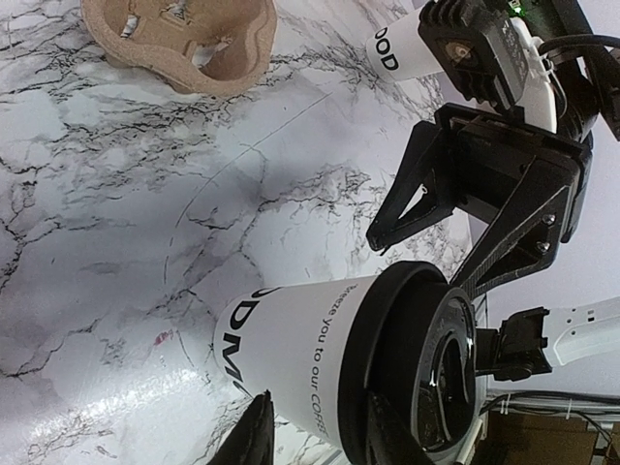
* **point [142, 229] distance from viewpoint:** 14.9 cm
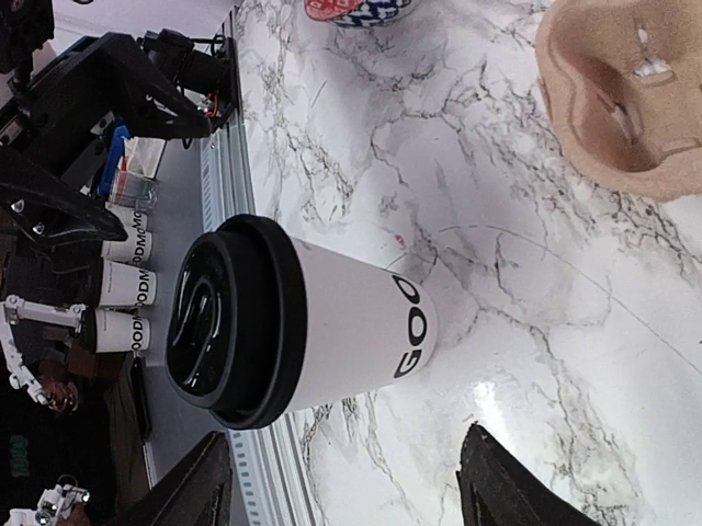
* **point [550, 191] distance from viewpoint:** 16.4 cm
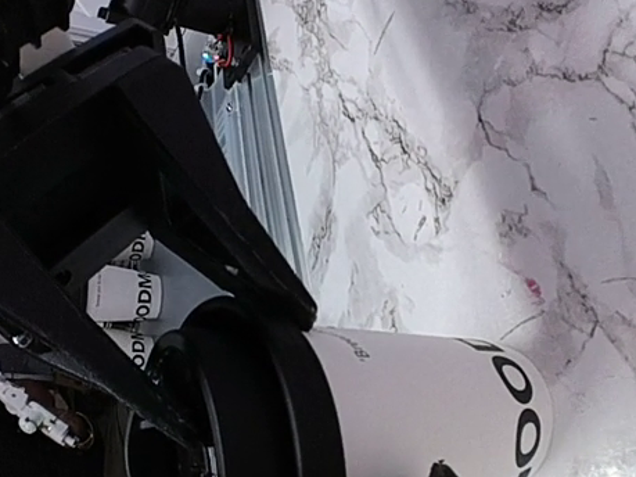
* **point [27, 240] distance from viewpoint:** 12.5 cm
